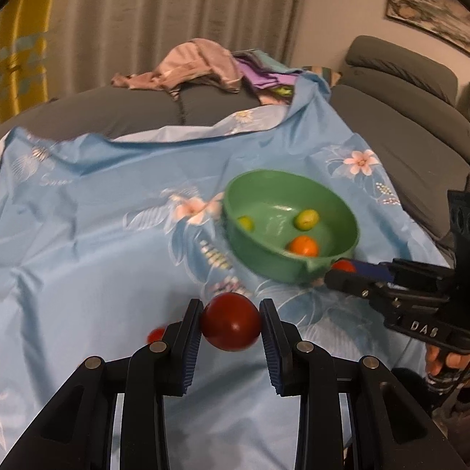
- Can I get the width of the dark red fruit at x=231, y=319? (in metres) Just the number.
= 0.030
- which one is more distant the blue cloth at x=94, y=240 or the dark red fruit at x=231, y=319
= blue cloth
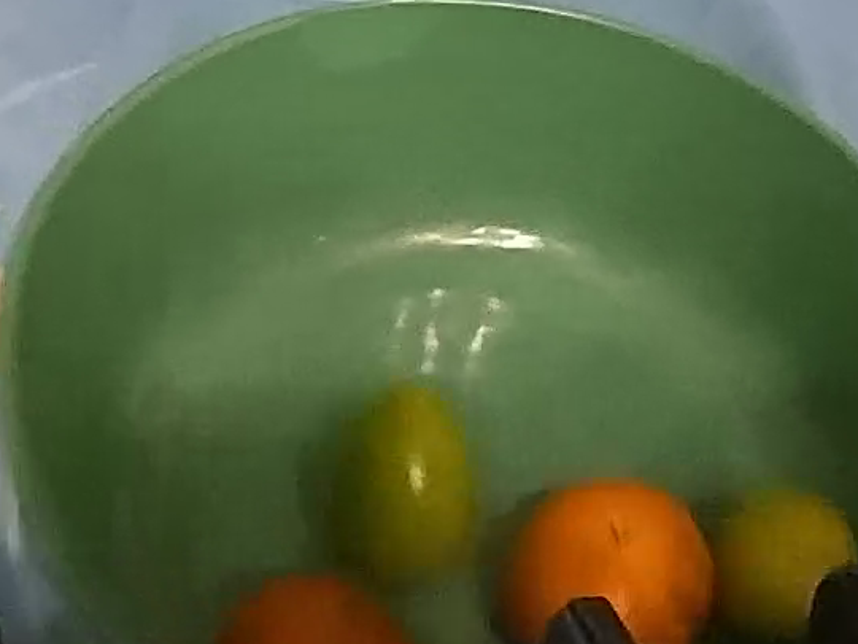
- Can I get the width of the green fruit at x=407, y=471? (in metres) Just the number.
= 0.030
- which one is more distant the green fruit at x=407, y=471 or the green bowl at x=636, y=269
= green bowl
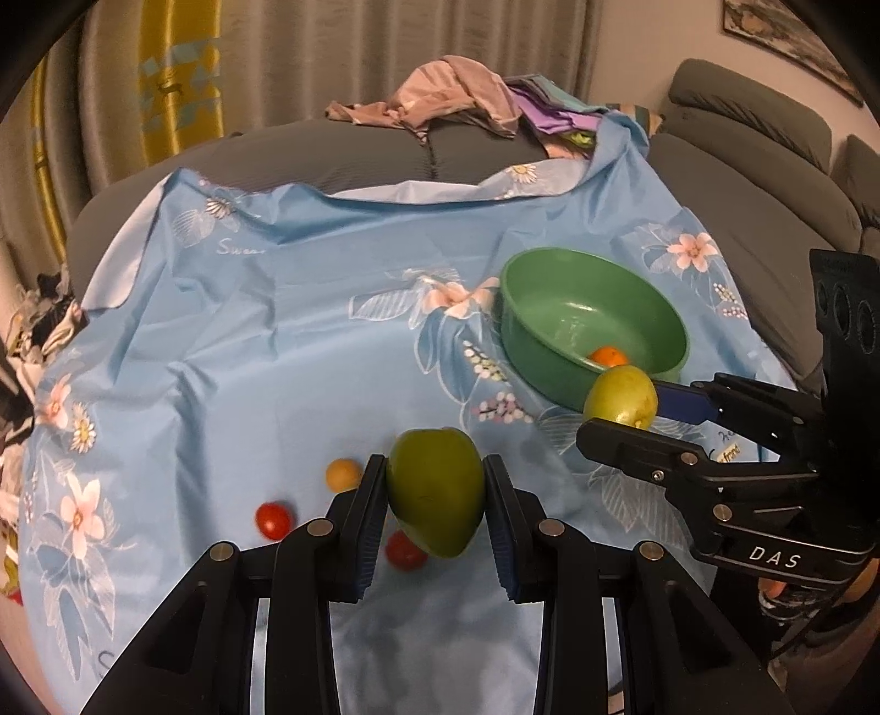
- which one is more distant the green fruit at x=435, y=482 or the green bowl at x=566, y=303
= green bowl
